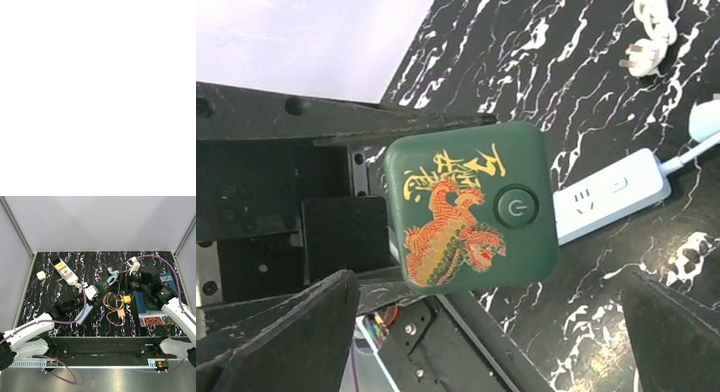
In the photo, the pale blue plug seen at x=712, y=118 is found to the right of the gripper.
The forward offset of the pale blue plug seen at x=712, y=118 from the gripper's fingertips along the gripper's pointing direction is 21.8 cm.
